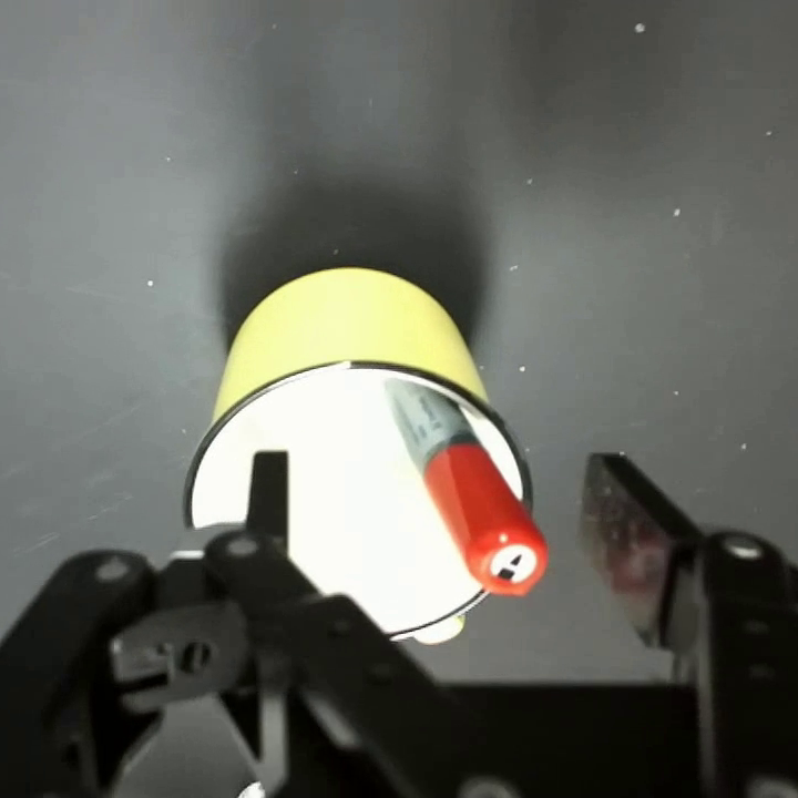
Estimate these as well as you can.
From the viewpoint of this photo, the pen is 175 mm away.
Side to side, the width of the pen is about 17 mm.
